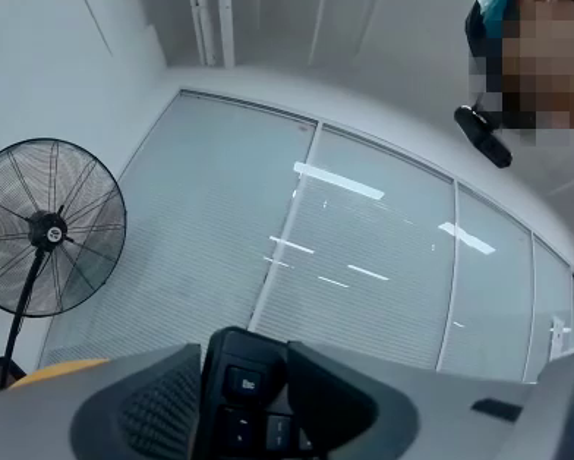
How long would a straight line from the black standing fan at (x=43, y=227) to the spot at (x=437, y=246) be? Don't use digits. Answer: two thousand thirty millimetres
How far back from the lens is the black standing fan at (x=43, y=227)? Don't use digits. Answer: five hundred fifty millimetres
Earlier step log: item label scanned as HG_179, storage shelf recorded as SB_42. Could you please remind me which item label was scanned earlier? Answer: The item label scanned earlier was HG_179.
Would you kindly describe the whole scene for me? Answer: The camera looks up at a tilted angle in a pale room with a long row of framed glass panels that reflect ceiling lights. A black standing fan is on the left, and a blurred-out area is at the top right. Dark gripper fingers and a black object with keys are at the bottom of the view.
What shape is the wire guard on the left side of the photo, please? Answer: Round
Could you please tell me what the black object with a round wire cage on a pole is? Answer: A standing fan
